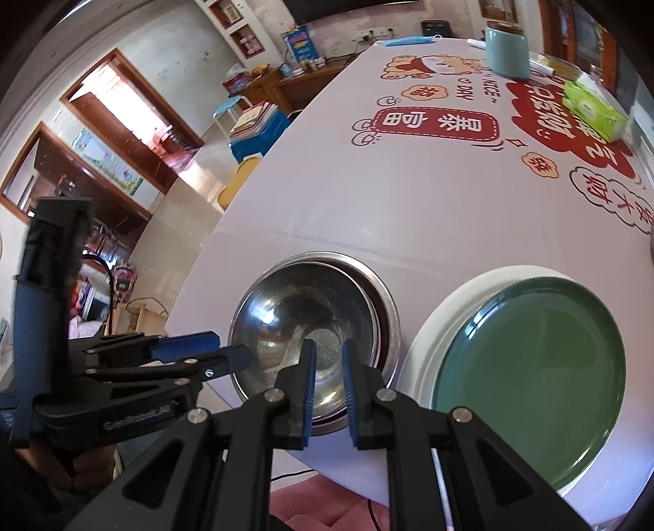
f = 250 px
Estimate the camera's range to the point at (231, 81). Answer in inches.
66.0
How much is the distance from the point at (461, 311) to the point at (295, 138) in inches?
16.2
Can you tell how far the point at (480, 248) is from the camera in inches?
8.4
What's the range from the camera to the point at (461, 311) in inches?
7.1
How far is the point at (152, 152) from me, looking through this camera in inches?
101.1
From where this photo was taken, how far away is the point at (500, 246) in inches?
8.1
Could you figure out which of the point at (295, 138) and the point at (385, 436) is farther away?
point at (295, 138)
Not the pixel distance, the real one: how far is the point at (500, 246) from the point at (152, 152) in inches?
157.9
